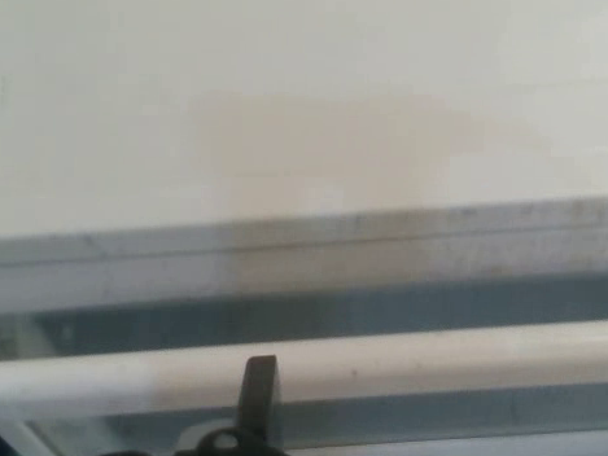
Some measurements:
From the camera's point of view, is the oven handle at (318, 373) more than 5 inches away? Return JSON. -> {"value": true}
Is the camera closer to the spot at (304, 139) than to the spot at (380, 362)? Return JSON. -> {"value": false}
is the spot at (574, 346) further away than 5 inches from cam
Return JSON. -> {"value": true}
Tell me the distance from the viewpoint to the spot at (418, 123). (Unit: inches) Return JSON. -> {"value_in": 12.2}
